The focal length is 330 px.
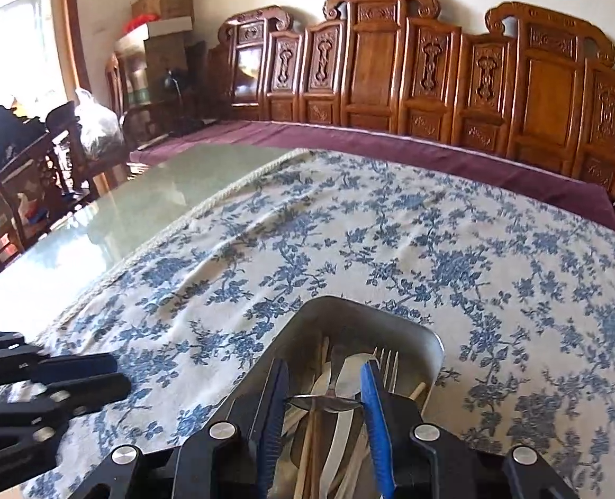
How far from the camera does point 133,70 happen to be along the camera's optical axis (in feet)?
4.971

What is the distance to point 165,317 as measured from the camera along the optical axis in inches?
13.60

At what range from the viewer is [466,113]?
1054 mm

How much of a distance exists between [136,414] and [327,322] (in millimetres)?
202

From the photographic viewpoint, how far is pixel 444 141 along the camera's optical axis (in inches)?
45.12

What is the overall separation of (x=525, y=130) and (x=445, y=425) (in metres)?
1.151

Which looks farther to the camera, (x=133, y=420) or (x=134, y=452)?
(x=133, y=420)

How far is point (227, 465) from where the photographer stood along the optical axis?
0.066 metres

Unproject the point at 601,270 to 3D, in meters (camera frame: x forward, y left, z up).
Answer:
(0.340, -0.438, -0.014)

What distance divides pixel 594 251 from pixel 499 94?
0.849 meters

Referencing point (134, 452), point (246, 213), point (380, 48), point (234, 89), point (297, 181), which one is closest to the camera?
point (134, 452)

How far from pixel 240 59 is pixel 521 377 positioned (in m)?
1.863

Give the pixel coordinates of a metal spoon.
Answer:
(326,402)

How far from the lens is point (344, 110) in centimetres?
133.9

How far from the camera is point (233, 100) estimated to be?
167.4 centimetres

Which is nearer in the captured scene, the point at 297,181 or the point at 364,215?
the point at 364,215

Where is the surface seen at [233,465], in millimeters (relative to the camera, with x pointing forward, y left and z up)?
(66, 19, -53)

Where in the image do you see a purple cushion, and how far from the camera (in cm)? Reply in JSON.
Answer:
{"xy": [432, 145], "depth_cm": 109.5}

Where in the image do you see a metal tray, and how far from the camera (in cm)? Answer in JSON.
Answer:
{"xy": [426, 345], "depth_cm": 23.6}

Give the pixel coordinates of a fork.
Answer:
(387, 364)

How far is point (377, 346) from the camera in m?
0.267
